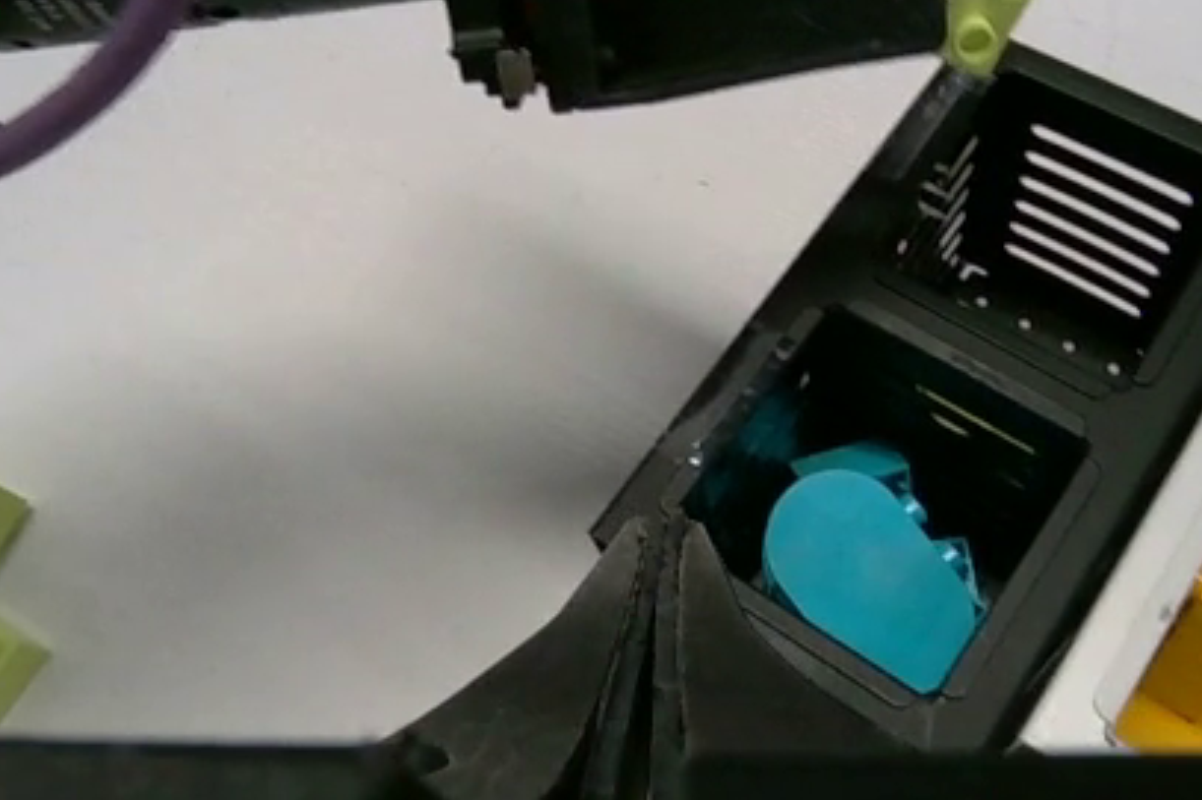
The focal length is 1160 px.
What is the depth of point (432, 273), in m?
0.476
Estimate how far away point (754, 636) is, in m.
0.106
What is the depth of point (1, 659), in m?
0.405
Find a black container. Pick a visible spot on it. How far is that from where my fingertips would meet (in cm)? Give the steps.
Where the fingertips would meet: pixel (666, 550), depth ≈ 14.9 cm
Black container: pixel (1132, 219), depth ≈ 35.1 cm
Forward = object depth − fingertip depth = 35.1 − 14.9 = 20.2 cm
Right of the fingertips ≈ 13.3 cm
Down from the fingertips ≈ -7.8 cm
Total distance = √(forward² + right² + down²) = √(20.2² + 13.3² + (-7.8)²) = 25.4 cm
